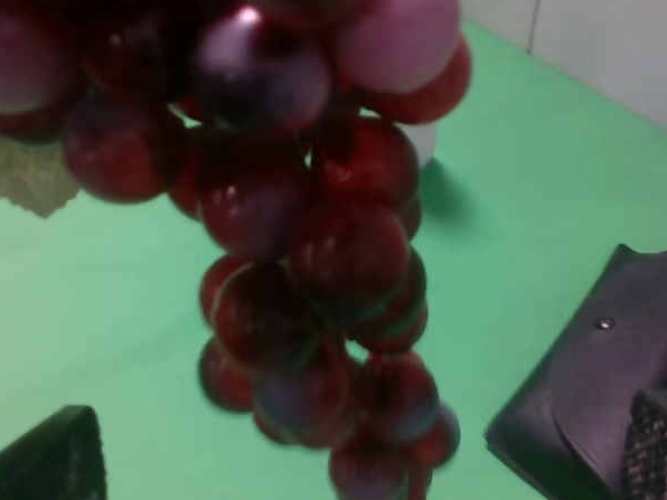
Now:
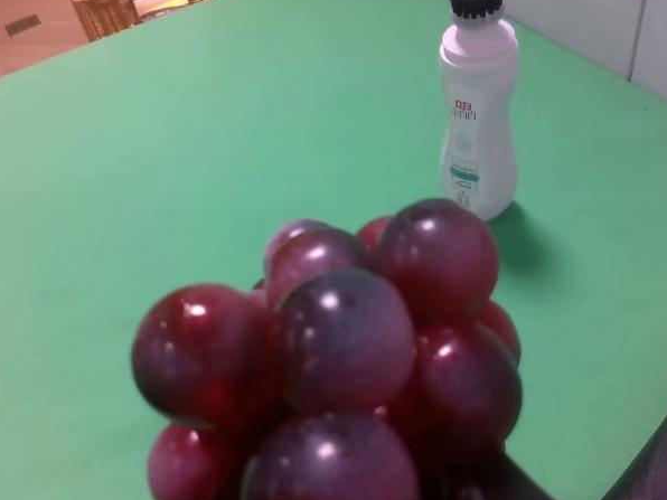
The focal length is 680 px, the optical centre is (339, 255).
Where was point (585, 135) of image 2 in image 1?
[493, 101]
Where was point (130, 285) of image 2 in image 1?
[79, 235]
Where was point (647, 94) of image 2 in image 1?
[545, 66]
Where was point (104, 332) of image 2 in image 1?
[57, 278]
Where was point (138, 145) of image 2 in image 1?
hidden
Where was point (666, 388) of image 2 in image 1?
[562, 309]
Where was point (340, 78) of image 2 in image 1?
hidden
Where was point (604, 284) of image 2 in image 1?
[511, 227]
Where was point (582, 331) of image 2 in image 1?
[493, 266]
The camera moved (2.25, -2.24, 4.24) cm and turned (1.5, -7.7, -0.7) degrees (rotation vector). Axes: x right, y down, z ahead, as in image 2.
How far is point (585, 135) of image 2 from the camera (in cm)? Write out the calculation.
In image 1: (493, 101)
Lens distortion: small
Corrected for the turn = (493, 101) rotated by (-1.5, 7.7, 0.7) degrees = (593, 116)
Disparity in y = 116 - 135 = -19 px
Pixels from centre = 116 - 255 = -139 px
Depth = (focal length * move down - pixels from centre * move ahead) / disparity = (680 * (-2.24) - (-139) * 4.24) / (-19) = (-1523.2 - (-589.36)) / (-19) = -933.84 / (-19) = 49.1 cm
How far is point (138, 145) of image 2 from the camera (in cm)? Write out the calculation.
In image 1: hidden, so can't triangulate
Estimated depth ≈ 53.6 cm
